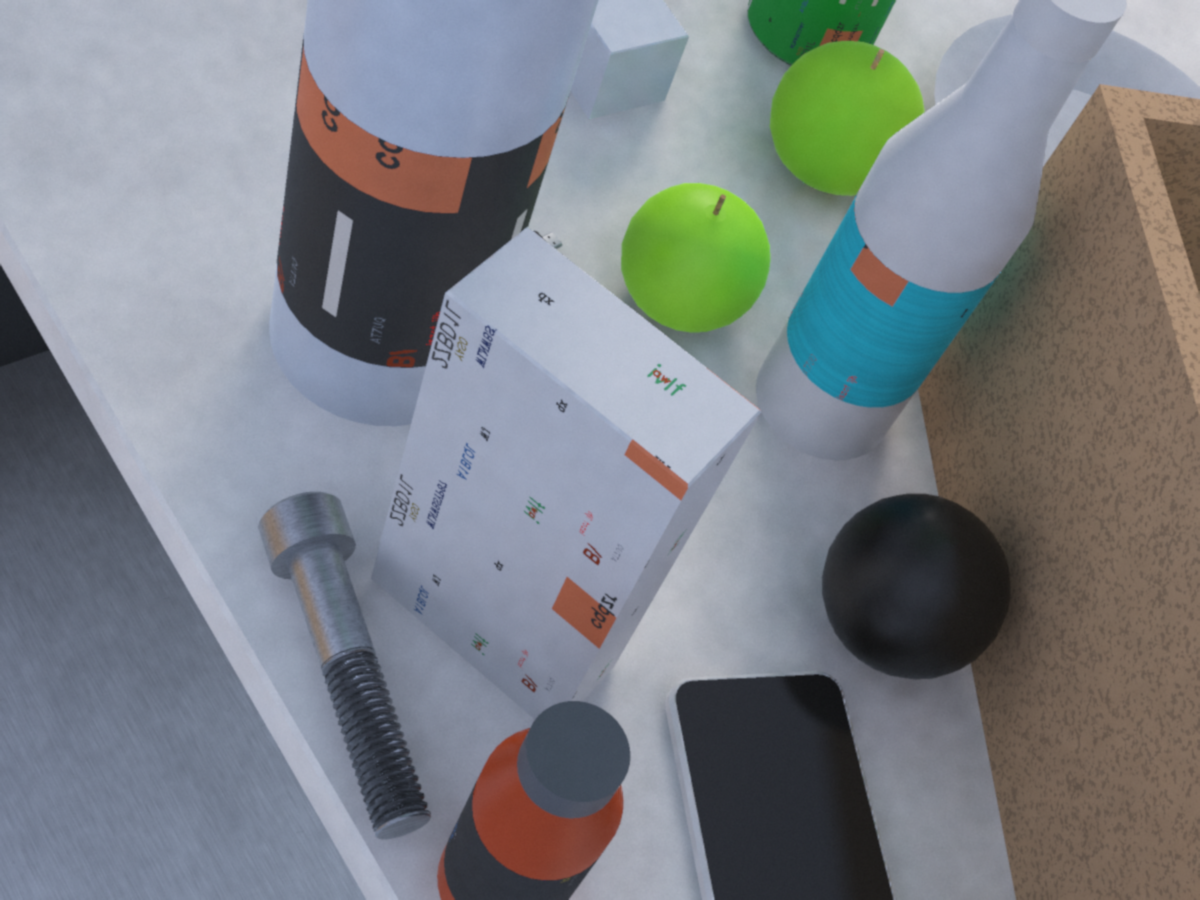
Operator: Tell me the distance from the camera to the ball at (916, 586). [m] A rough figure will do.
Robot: 0.57 metres.
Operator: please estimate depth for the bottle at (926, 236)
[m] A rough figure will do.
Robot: 0.56 metres.
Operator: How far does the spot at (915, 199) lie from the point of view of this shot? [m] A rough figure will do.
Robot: 0.56 metres.
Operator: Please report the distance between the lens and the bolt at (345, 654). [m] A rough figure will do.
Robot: 0.55 metres.
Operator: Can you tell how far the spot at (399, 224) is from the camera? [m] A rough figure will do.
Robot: 0.53 metres.
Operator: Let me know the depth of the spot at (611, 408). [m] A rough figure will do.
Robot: 0.44 metres.
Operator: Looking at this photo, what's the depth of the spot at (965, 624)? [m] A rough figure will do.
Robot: 0.58 metres.
